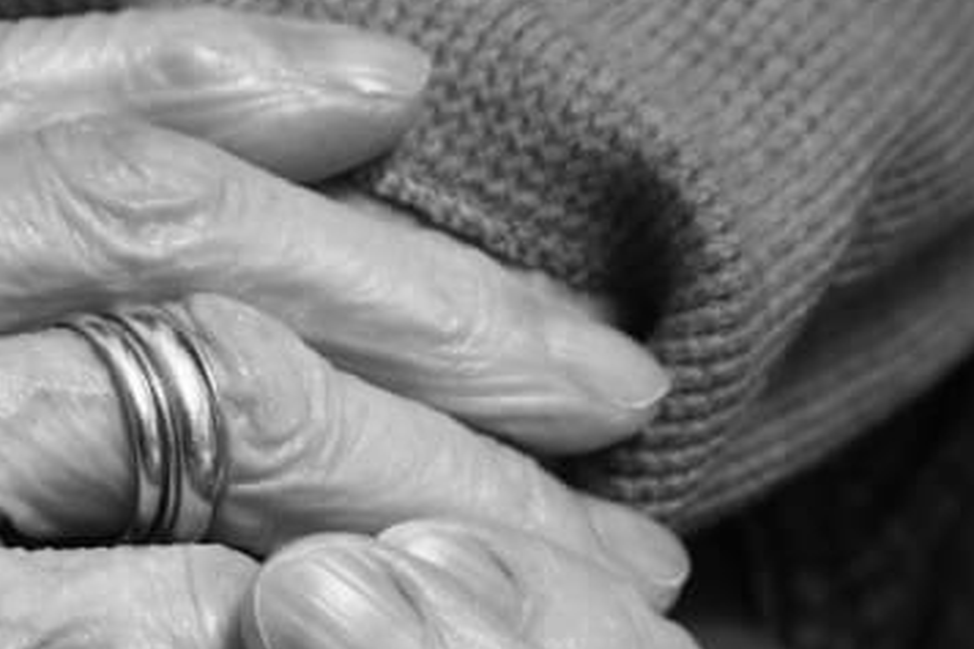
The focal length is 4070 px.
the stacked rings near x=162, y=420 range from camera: 37.4 centimeters.
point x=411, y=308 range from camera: 39.1 centimeters.
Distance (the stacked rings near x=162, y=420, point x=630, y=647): 4.9 centimeters.
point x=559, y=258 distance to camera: 40.3 centimeters.
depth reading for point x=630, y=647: 38.0 centimeters.
